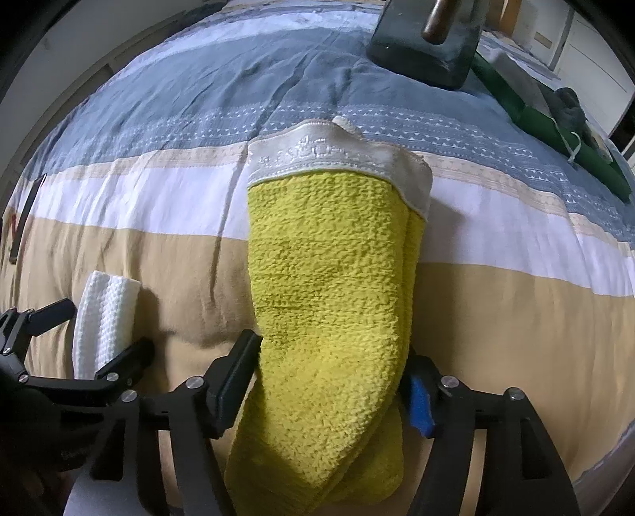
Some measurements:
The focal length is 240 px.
Of the spot at pixel (x=292, y=92) and the spot at pixel (x=254, y=336), the camera is farther from the spot at pixel (x=292, y=92).
The z-distance from the camera to the spot at pixel (x=307, y=374) is 0.087 metres.
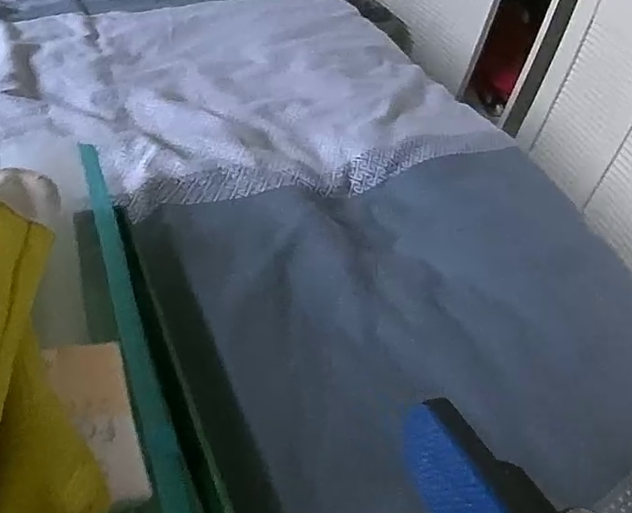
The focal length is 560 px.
Of the spot at pixel (x=502, y=412) and the spot at pixel (x=138, y=315), the camera is farther from the spot at pixel (x=502, y=412).
The z-distance from the camera to the spot at pixel (x=486, y=7) is 1.301 metres.
